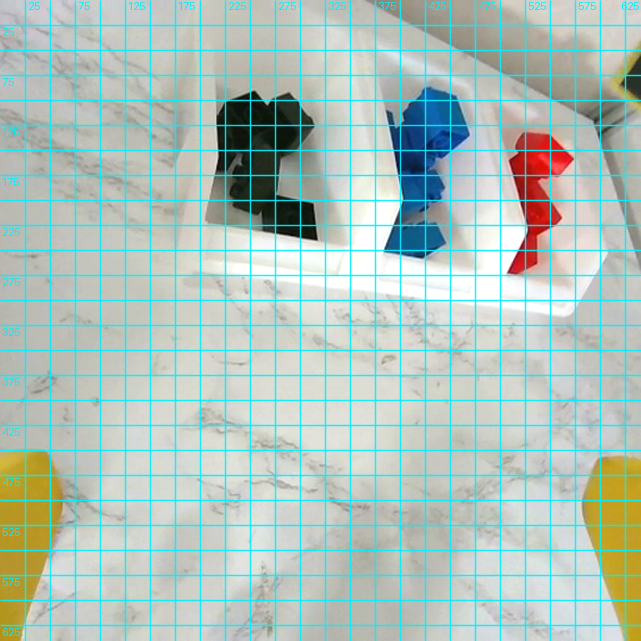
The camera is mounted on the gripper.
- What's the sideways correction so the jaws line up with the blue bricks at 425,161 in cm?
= right: 8.1
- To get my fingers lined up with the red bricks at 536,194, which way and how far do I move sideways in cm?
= right: 17.9
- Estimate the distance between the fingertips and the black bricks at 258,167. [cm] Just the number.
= 27.7
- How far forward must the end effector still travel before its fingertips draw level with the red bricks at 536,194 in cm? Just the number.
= 37.1
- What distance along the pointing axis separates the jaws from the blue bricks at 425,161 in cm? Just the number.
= 36.5
